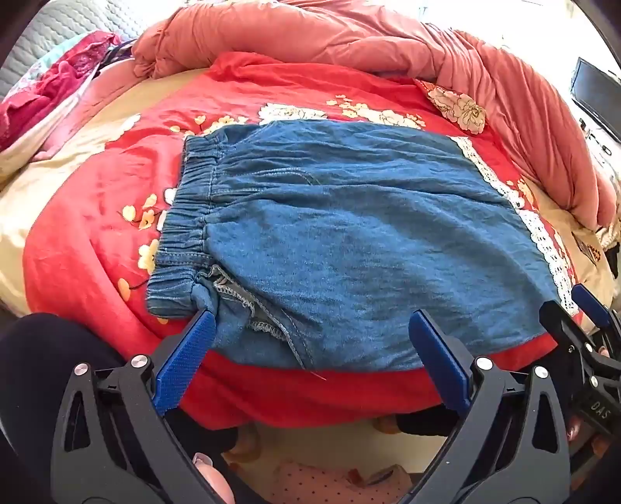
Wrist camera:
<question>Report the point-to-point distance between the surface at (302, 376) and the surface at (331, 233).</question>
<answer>102 mm.</answer>
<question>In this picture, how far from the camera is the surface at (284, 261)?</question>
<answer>148 mm.</answer>
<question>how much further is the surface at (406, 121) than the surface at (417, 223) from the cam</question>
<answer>204 mm.</answer>
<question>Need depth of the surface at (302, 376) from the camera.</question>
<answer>137 mm.</answer>
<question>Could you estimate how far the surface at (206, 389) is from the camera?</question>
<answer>137 mm.</answer>
